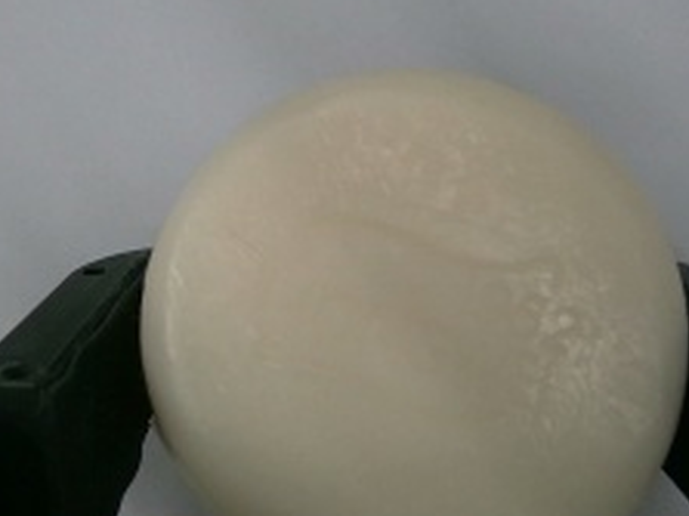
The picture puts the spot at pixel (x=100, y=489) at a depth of 7.0 cm.
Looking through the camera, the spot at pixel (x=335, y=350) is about 6.8 cm away.
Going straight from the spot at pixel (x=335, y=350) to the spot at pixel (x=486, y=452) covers 1.8 cm.
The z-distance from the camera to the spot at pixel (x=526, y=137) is 7.4 cm.
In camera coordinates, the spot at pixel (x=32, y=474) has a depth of 6.2 cm.
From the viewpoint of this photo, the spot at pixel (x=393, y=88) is 7.6 cm away.
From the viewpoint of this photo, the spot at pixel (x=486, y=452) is 6.6 cm away.
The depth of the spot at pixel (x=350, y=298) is 7.0 cm.
